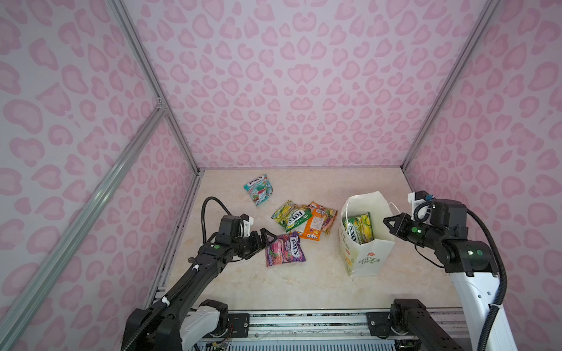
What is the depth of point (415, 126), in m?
1.076
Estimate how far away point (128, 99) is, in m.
0.775
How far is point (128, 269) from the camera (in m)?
0.759
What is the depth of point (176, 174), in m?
1.083
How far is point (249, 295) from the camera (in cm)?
81.8
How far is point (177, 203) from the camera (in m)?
1.093
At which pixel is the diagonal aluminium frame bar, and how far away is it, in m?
(116, 168), 0.681 m
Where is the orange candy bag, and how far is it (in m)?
(321, 219), 0.964 m
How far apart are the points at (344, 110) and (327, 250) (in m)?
0.635
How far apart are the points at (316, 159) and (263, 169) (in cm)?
30.4
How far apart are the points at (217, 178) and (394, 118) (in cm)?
94.1
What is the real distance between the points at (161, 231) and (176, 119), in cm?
51.3
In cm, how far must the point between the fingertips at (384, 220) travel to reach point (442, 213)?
20.6
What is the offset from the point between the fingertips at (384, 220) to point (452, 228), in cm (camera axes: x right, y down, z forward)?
5.7, -1.3, -21.3
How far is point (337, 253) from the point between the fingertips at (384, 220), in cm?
29.3
